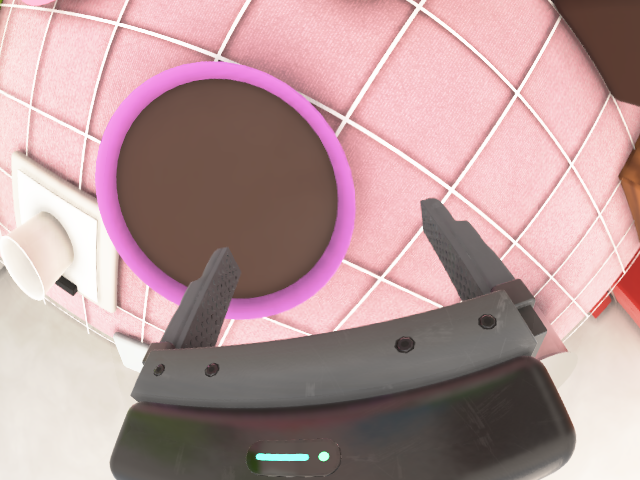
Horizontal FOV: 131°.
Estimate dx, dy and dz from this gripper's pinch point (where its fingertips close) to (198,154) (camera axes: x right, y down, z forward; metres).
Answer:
(-0.123, -0.084, 0.095)

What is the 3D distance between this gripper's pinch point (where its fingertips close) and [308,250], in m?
0.154

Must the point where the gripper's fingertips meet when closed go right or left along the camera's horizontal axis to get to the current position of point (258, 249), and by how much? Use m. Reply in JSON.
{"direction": "left", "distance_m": 0.071}

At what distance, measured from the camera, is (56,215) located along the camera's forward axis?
29.6 centimetres

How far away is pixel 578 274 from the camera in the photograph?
0.388 m

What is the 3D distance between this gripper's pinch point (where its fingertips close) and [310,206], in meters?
0.130

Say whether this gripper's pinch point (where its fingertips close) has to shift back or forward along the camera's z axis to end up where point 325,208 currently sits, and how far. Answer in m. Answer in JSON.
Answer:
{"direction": "forward", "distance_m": 0.127}

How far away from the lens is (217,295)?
0.434 feet

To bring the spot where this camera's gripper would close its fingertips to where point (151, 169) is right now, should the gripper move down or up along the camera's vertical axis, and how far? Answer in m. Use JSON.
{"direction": "up", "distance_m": 0.075}

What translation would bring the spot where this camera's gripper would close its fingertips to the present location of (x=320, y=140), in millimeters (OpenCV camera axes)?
(-2, -90, 90)

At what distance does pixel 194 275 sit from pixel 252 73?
247 mm

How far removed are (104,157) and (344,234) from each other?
27.1 centimetres

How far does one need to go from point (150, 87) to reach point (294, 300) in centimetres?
27.3

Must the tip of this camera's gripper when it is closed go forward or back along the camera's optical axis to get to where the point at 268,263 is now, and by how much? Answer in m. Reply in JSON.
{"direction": "forward", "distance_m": 0.162}

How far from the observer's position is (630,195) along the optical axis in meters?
0.273

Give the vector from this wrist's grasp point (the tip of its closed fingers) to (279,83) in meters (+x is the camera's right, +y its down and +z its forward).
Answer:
(-0.035, -0.124, 0.043)

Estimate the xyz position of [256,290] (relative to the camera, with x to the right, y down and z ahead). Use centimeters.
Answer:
(-7.9, 6.3, 33.8)

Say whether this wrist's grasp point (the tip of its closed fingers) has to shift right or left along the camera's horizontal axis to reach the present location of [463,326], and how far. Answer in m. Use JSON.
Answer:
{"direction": "right", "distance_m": 0.031}

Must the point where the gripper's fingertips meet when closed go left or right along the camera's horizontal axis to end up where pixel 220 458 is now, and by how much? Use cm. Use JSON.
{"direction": "left", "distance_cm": 2.3}

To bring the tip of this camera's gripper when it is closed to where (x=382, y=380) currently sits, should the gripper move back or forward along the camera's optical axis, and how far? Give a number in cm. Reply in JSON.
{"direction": "back", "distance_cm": 10.2}
